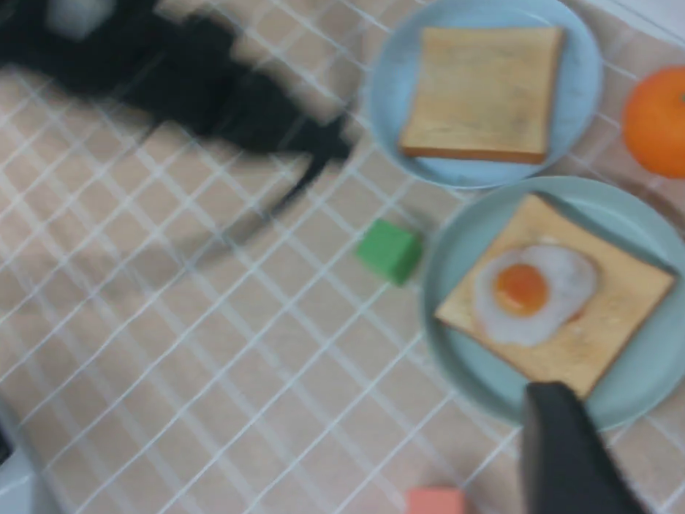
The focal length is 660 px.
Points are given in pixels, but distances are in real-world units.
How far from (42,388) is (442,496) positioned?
361mm

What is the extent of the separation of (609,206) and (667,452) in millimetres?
173

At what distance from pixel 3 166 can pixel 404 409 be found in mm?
486

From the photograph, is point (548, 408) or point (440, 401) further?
point (440, 401)

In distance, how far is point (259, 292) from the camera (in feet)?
1.802

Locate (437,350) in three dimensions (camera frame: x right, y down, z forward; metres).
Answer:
(0.068, 0.067, 0.470)

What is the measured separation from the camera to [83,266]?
613 mm

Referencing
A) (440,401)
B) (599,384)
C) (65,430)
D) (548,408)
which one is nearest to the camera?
(548,408)

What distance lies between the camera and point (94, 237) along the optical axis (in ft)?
2.038

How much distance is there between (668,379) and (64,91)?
38.5cm

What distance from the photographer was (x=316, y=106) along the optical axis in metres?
0.596

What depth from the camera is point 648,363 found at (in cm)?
43.4

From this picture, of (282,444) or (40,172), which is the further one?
(40,172)

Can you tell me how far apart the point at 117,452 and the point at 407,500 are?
248 mm

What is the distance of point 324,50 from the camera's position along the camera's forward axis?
617mm

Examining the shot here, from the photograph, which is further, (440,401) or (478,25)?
(478,25)

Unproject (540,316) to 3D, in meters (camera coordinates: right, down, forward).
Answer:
(0.135, 0.040, 0.446)

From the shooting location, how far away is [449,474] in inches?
17.78

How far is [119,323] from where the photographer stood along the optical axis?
0.579 metres

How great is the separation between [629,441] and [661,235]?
0.142 metres

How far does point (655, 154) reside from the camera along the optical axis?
0.453 metres

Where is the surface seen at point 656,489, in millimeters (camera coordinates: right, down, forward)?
(198, 147, 410)

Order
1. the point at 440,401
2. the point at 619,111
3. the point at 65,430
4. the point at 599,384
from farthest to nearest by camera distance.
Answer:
the point at 65,430 → the point at 619,111 → the point at 440,401 → the point at 599,384
